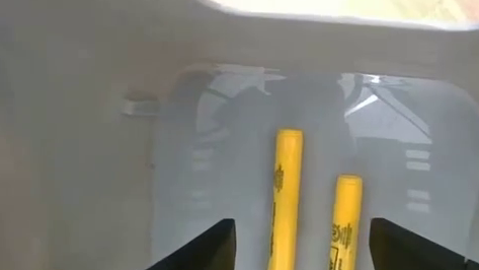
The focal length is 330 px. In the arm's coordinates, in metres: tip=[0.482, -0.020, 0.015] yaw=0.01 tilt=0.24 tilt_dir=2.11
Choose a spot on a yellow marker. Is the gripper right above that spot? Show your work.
Yellow marker: at (348, 182)
Going straight down, the gripper lands at: (308, 223)
Offset right in the picture ≈ 0.014 m
Offset up in the picture ≈ 0.017 m
Picture right, in the arm's axes = (cos(yaw), sin(yaw)) = (cos(0.01), sin(0.01)) = (1.000, 0.010)
Picture up, in the arm's axes = (-sin(yaw), cos(yaw)) = (-0.010, 1.000)
Move = offset right * picture right + offset up * picture up = 0.014 * (1.000, 0.010) + 0.017 * (-0.010, 1.000) = (0.014, 0.017) m
Goal = tip + move = (0.482, -0.020) + (0.014, 0.017) = (0.496, -0.003) m
Distance to move = sqrt(0.014^2 + 0.017^2) = 0.022 m
Lined up (within 0.02 m)? 0.022 >= 0.02, so no
